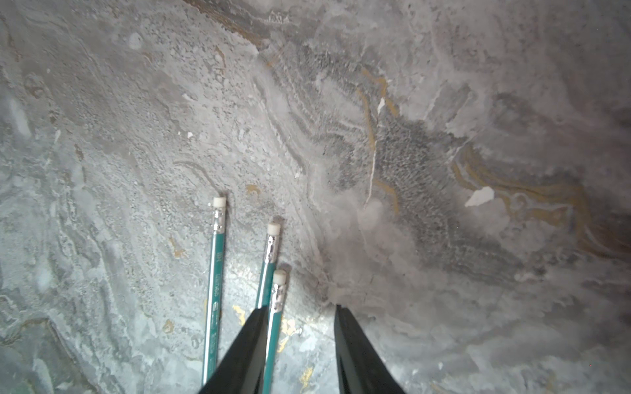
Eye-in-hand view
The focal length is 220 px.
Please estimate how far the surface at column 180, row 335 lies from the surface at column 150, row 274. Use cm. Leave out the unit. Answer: 4.1
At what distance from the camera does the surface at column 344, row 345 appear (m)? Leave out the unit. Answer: 0.077
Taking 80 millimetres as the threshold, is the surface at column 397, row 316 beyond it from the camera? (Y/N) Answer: Y.
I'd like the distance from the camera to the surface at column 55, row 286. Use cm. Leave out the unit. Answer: 15.5
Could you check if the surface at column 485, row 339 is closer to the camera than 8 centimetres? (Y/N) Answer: N.
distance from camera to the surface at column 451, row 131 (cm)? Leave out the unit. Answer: 10.6
